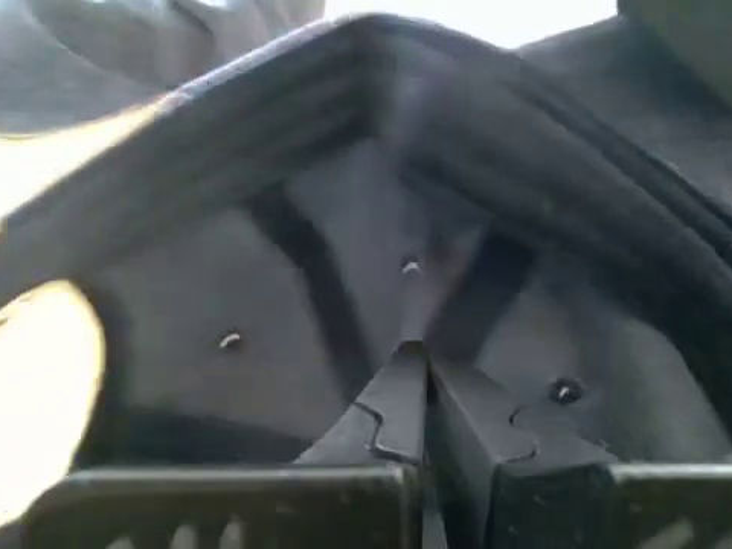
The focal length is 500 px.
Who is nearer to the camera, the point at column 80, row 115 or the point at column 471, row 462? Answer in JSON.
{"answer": "point at column 471, row 462"}
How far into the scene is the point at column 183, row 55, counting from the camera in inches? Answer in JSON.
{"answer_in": 11.7}
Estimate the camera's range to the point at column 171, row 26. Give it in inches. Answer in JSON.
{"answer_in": 11.2}
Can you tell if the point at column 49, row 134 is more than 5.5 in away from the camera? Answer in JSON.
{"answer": true}
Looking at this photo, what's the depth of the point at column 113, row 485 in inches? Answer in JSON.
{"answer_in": 1.3}
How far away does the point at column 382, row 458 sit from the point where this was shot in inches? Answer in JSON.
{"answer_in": 2.3}
